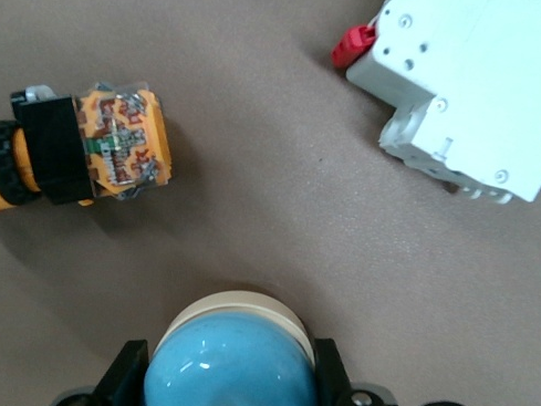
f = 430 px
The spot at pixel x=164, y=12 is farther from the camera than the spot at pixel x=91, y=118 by 0.025 metres.
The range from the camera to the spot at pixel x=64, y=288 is 0.162 metres.
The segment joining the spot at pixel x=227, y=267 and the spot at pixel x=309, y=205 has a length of 0.039 metres.
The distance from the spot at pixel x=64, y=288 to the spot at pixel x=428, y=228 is 0.142 metres.
